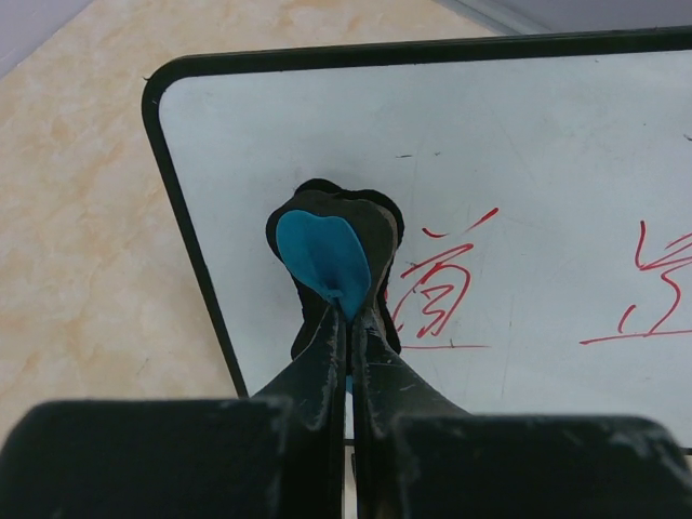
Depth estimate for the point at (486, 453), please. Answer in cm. Estimated at 3.2 cm.
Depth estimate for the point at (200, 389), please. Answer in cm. Estimated at 30.1 cm.
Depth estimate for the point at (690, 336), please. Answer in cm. Estimated at 18.9 cm.
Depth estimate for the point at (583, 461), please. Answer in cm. Estimated at 3.1 cm.
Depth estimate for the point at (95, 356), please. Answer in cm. Estimated at 31.3 cm.
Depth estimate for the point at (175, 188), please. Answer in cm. Estimated at 15.4 cm.
